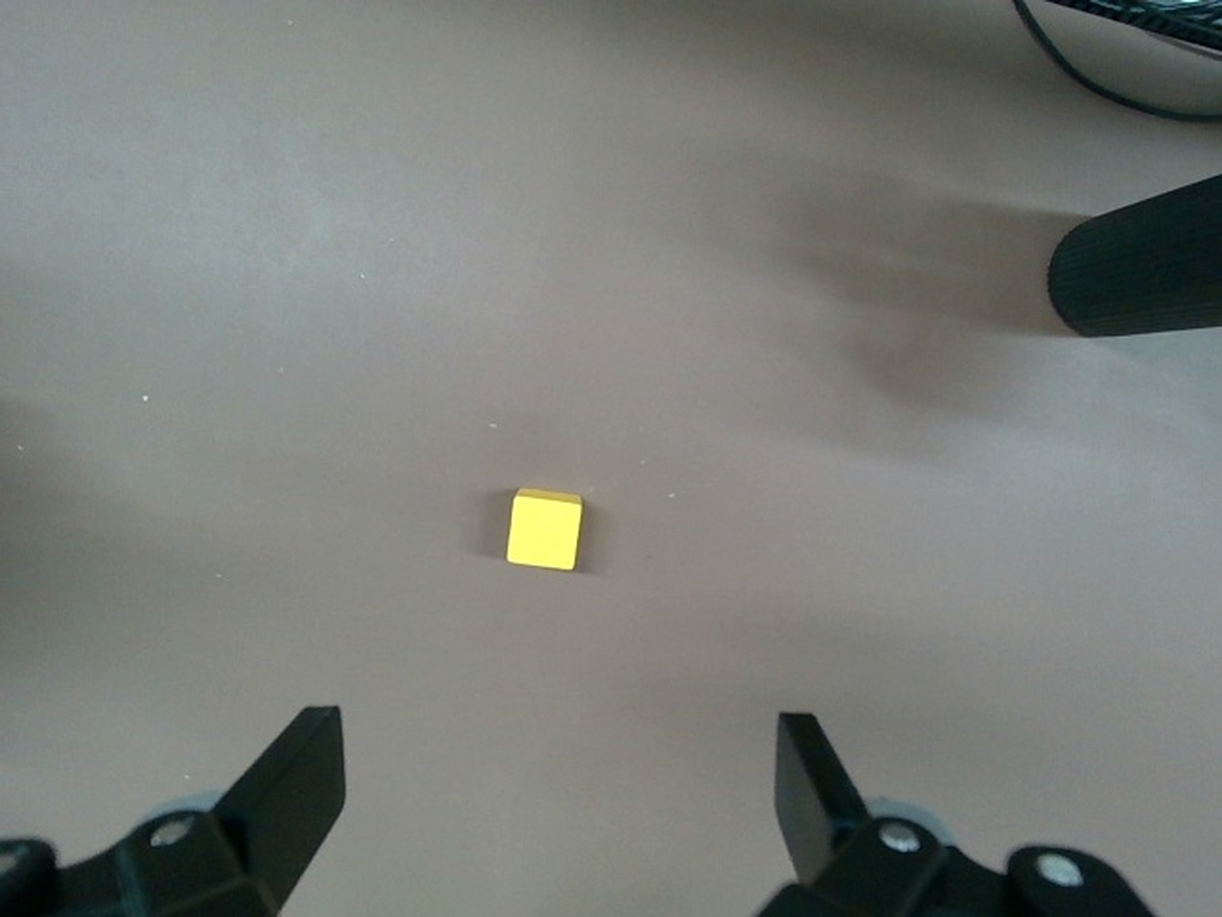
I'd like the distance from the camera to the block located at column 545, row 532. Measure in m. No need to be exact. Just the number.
0.54

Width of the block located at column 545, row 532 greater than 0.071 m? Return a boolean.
False

